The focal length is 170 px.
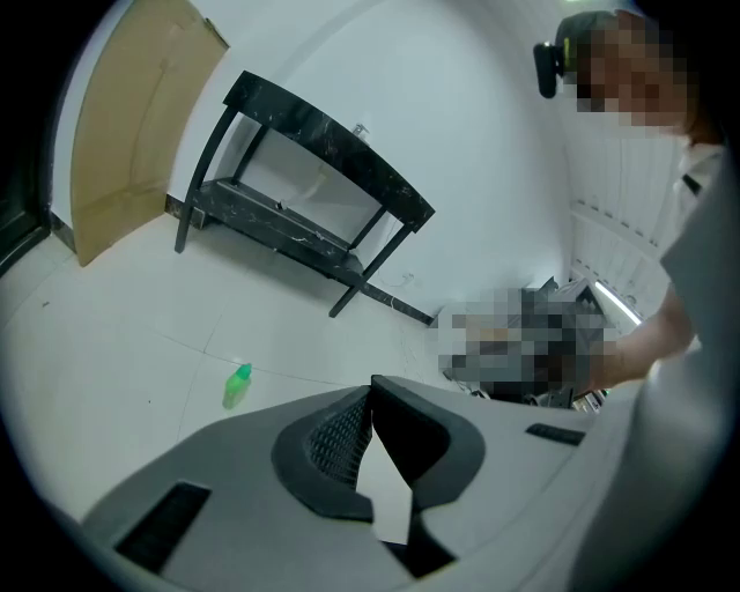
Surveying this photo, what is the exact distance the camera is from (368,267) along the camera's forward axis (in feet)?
3.023

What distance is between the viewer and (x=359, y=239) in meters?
1.243

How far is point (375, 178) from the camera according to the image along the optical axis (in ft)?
2.026

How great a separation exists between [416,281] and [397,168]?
3.314ft

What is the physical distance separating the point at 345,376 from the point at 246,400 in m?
0.456

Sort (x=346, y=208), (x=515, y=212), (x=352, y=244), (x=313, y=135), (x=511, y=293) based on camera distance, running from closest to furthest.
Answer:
(x=313, y=135) → (x=346, y=208) → (x=352, y=244) → (x=515, y=212) → (x=511, y=293)

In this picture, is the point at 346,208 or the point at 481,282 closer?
the point at 346,208

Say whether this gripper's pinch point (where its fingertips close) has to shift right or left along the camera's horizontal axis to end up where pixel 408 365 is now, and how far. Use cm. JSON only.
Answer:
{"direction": "right", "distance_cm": 26.1}

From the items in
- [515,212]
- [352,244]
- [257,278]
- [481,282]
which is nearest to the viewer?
[257,278]

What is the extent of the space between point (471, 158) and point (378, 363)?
162.1 centimetres

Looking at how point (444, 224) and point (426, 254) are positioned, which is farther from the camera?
point (426, 254)

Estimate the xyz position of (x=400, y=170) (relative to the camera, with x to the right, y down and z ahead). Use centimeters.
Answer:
(19.0, -82.7, 102.1)

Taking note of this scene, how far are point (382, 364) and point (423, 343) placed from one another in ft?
2.569

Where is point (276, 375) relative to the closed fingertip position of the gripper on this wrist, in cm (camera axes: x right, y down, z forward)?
(-37.3, 25.9, 47.6)

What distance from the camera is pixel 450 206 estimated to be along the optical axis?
124.8 centimetres

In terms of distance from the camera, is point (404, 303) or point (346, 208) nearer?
point (346, 208)

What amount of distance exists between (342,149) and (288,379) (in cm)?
89.4

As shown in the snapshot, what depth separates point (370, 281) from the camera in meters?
1.539

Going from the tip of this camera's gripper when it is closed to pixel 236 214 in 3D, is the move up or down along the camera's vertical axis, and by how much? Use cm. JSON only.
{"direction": "up", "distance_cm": 38.0}

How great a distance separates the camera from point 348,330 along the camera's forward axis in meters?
1.093

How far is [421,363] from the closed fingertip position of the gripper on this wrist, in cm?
141.4

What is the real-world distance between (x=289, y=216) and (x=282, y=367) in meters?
0.750

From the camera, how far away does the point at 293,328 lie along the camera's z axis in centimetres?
80.5

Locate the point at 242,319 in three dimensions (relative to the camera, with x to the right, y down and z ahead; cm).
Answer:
(-55.4, 11.1, 64.2)

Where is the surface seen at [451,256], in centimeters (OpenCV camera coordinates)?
(75.6, -36.0, 156.4)

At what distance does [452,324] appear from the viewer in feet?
5.862

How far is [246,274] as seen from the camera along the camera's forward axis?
0.828m
